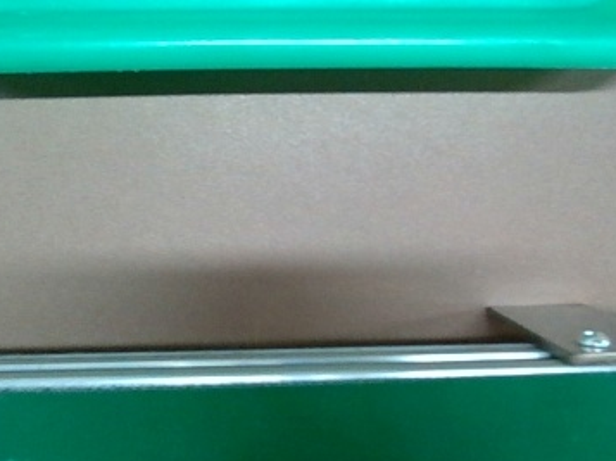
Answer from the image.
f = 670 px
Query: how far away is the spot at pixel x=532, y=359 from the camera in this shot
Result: 6.2 in
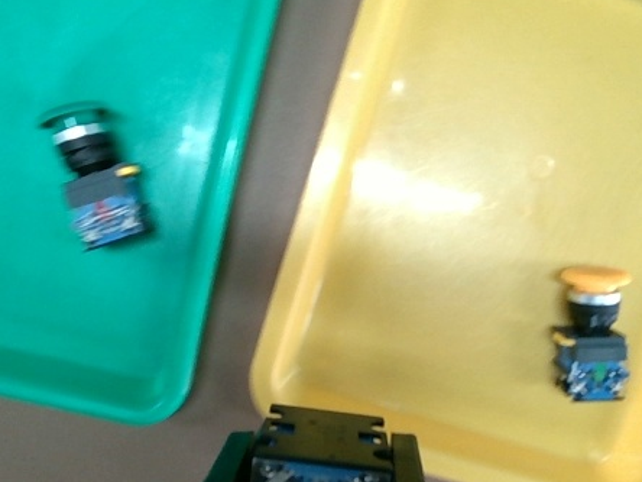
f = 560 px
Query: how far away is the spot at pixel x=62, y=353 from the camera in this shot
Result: 13.8 in
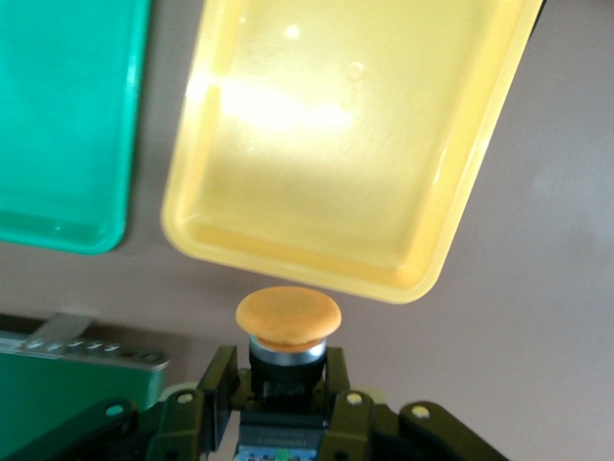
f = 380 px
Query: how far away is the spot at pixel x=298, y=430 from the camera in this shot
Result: 5.2 in
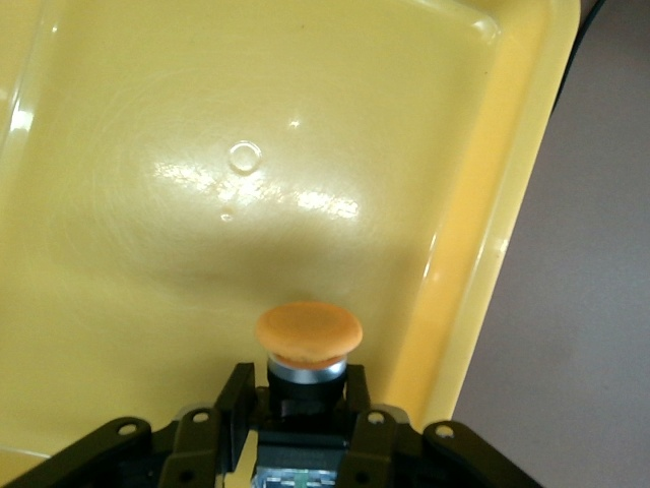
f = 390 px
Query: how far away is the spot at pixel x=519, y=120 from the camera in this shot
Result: 7.4 in
